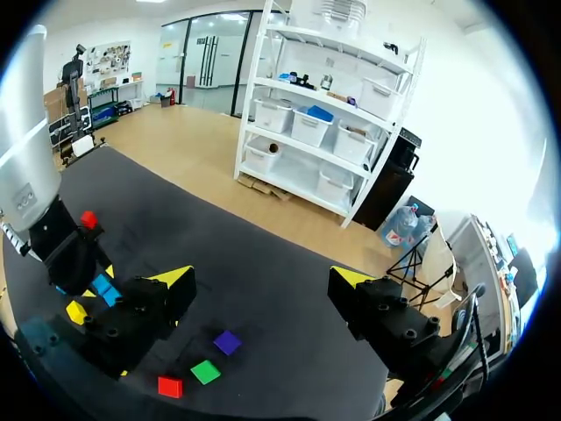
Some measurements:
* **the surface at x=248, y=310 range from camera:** 0.28 m
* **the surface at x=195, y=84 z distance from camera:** 2.92 m
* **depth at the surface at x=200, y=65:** 2.63 m
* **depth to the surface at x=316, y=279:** 0.35 m
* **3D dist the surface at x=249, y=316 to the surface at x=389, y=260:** 1.58 m
